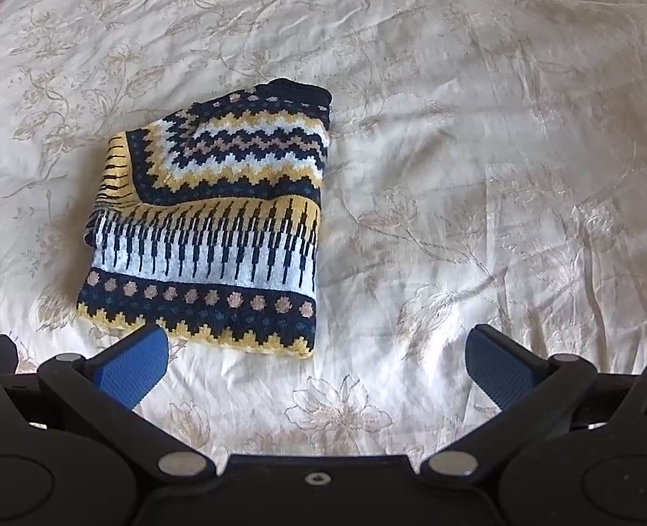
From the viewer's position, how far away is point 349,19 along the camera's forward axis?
1.774 feet

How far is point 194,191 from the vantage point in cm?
37.9

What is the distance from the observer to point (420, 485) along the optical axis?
0.056 meters

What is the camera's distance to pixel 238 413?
0.337 meters

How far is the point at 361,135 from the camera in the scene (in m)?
0.443

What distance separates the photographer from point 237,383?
34.2cm

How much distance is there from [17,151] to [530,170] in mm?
595

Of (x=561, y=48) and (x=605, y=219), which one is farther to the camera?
(x=561, y=48)

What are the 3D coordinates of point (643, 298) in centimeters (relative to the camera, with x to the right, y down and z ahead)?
(25.0, 3.4, 29.6)

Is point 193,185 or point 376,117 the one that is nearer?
point 193,185

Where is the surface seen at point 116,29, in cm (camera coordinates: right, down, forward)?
(-31.7, -34.8, 58.1)

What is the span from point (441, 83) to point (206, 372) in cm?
38.2

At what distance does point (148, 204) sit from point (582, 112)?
0.438 metres

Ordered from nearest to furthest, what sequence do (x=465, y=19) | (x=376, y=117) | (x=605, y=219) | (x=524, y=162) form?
(x=605, y=219) → (x=524, y=162) → (x=376, y=117) → (x=465, y=19)

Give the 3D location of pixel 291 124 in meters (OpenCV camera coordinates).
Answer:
(-0.029, -0.126, 0.406)

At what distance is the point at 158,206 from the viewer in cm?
37.7

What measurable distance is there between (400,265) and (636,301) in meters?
0.196

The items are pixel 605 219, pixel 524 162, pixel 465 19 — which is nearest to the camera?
pixel 605 219

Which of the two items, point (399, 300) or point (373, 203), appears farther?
point (373, 203)

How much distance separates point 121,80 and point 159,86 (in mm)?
65

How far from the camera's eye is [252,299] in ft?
1.074

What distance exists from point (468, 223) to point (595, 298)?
0.408 feet

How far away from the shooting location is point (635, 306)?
0.974 ft
